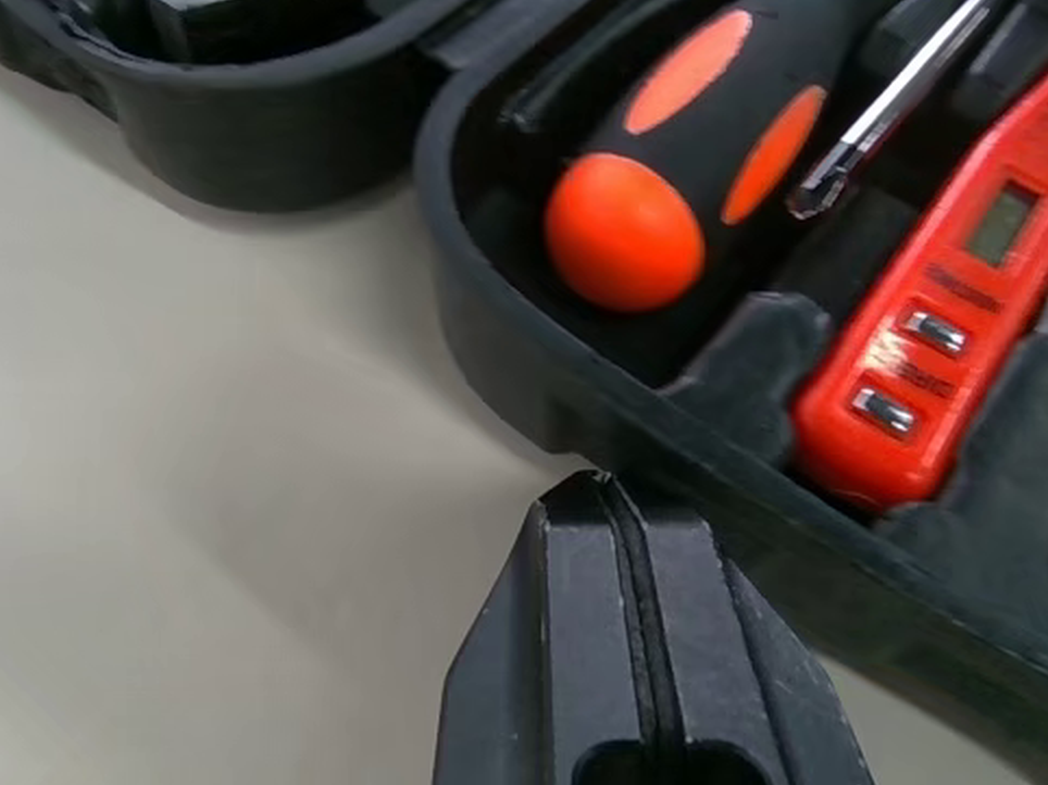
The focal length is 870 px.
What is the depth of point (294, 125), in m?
0.108
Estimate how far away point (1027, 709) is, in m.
0.087
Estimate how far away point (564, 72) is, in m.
0.112
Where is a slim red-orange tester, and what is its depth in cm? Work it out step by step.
Location: (957, 294)
Endpoints: (922, 217), (1047, 289)
Apparent size = √((1047 − 922)² + (289 − 217)²) = 144 px
True size ≈ 1.8 cm
Depth = focal length × true size / apparent size = 870 × 1.8 / 144 = 10.9 cm
